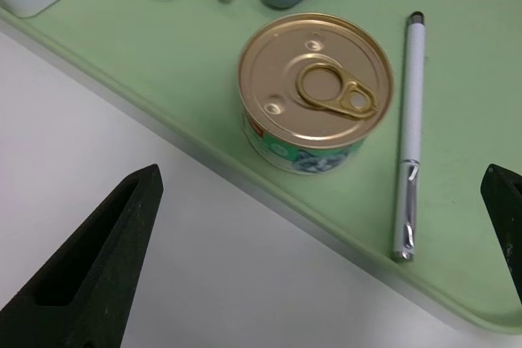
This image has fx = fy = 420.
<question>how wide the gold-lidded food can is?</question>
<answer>The breadth of the gold-lidded food can is about 6.4 centimeters.</answer>
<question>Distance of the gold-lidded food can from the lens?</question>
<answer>In this image, the depth of the gold-lidded food can is roughly 17.9 centimeters.</answer>
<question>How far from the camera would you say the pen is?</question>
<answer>The pen is at a depth of 22.3 centimeters.</answer>
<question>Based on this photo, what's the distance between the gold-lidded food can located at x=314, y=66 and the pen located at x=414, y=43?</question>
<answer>A string stretched from the gold-lidded food can located at x=314, y=66 to the pen located at x=414, y=43 would measure 7.6 centimeters.</answer>
